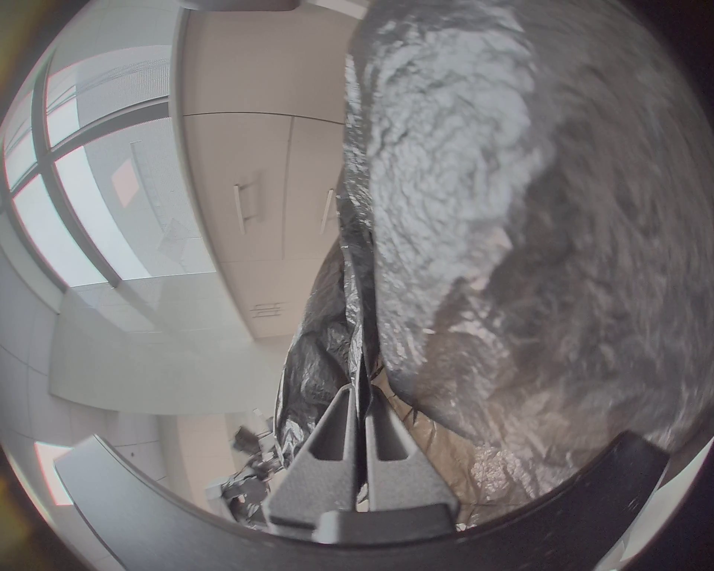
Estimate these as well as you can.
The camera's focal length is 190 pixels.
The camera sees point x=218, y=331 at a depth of 106.9 cm.
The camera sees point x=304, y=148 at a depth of 35.3 cm.
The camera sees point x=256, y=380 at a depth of 101.1 cm.
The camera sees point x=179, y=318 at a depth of 99.9 cm.
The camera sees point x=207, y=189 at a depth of 34.7 cm.
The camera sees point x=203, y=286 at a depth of 117.5 cm.
